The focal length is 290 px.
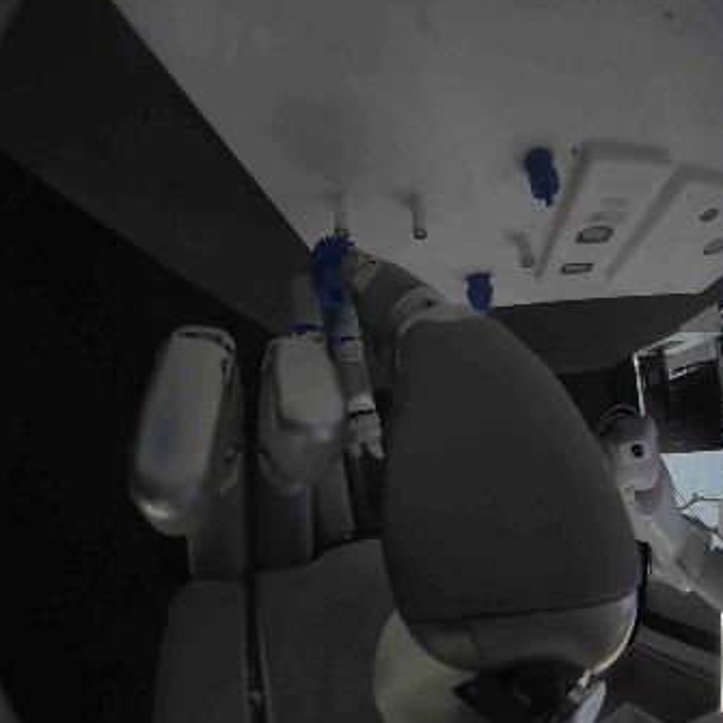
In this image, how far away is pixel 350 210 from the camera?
152 mm

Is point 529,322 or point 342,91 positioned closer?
point 342,91

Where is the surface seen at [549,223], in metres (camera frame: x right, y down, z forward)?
(0.112, -0.069, 0.144)

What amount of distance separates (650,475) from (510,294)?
11.85 inches

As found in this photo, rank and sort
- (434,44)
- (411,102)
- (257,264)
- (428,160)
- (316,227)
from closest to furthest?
(434,44) < (411,102) < (428,160) < (316,227) < (257,264)

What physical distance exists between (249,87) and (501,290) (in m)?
0.217

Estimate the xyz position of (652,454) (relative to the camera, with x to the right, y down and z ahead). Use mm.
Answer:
(374, 99, 245)

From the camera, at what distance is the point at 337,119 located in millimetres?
103

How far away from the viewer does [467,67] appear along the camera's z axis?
78mm

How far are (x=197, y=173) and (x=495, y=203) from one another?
0.158 m

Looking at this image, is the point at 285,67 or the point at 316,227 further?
the point at 316,227

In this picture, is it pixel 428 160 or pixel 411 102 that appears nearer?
pixel 411 102

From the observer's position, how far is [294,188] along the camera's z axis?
0.137 metres

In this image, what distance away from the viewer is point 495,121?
0.096 metres

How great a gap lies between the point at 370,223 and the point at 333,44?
90mm

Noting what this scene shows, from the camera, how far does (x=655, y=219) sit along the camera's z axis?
0.109 metres

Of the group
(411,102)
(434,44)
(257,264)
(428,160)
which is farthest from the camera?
(257,264)

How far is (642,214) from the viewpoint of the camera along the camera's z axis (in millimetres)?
114

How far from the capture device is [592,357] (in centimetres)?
43.7

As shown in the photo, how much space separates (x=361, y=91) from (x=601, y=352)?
53.6 centimetres

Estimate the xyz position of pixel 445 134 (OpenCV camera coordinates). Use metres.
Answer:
(0.034, -0.078, 0.105)

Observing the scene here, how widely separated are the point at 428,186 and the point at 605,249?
134 millimetres

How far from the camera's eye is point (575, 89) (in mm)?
73
